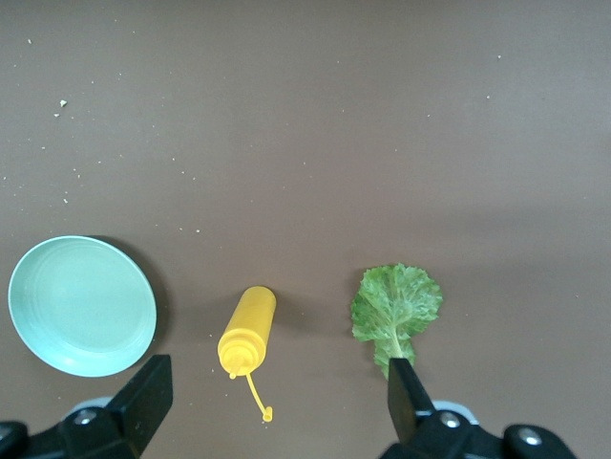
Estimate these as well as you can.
Operator: distance left right from fingers to the lettuce leaf?
Robot: Relative to the jaws, the side-to-side position of the lettuce leaf is 12.8 centimetres to the right.
Operator: Give the horizontal offset in the image from the fingertips to the yellow squeeze bottle.
Robot: Lining my fingers up with the yellow squeeze bottle takes a sideways move of 4.9 centimetres to the left.
Operator: Forward gap along the tool axis between gripper tips and the yellow squeeze bottle?
Robot: The forward distance from the fingertips along the gripper's pointing direction to the yellow squeeze bottle is 18.1 centimetres.
Operator: How deep is the lettuce leaf relative to the fingertips, in the gripper's pointing direction?
Robot: Moving straight along its axis, the tool tip reaches the level of the lettuce leaf after 29.9 centimetres.
